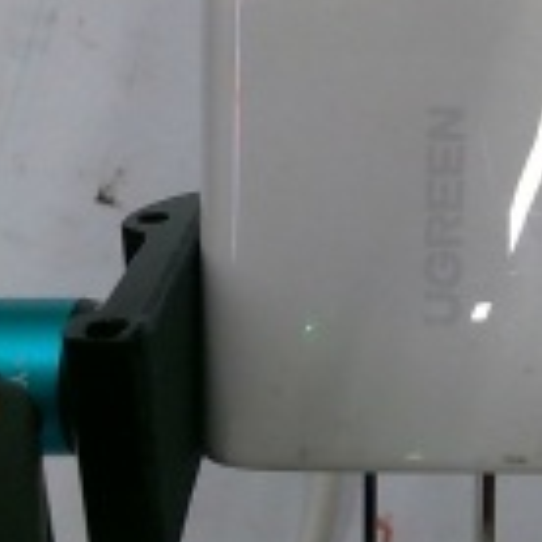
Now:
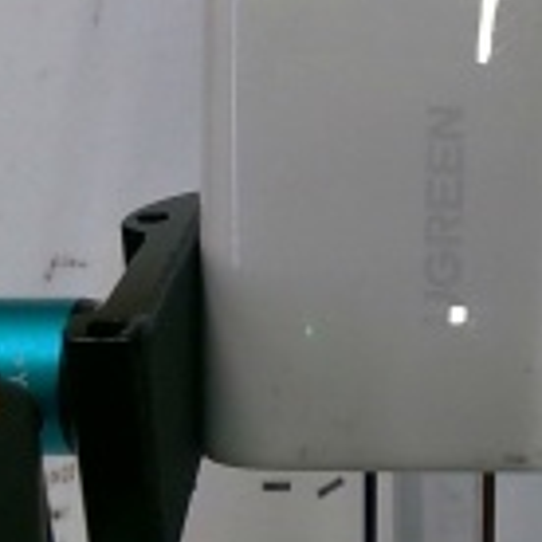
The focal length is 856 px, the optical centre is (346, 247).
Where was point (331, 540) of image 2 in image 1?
out of view
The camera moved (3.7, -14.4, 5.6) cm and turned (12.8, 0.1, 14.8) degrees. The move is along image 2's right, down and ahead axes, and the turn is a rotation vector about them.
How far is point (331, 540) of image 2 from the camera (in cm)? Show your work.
Same point in image 1: out of view, so can't triangulate
Estimated depth ≈ 21.7 cm
